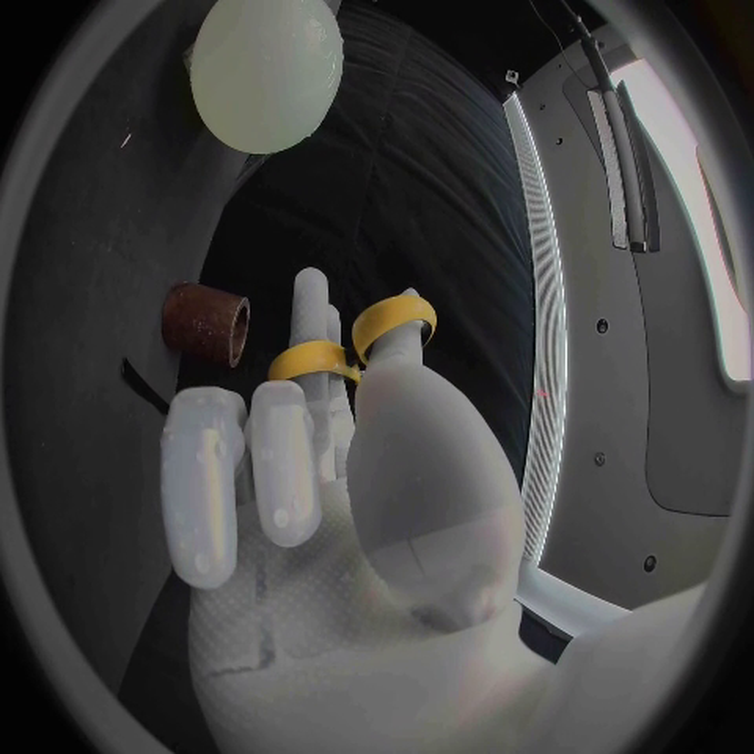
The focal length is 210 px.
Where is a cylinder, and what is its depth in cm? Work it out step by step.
Pixel: (197, 321)
Edges: (196, 353), (214, 290)
Apparent size = sqrt((214 - 196)^2 + (353 - 290)^2) = 66 px
Physical size: about 7.2 cm
Depth = focal length * physical size / apparent size = 210 * 7.2 / 66 = 22.9 cm
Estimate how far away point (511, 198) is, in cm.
118.1
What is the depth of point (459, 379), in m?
0.937
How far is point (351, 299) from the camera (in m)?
0.702
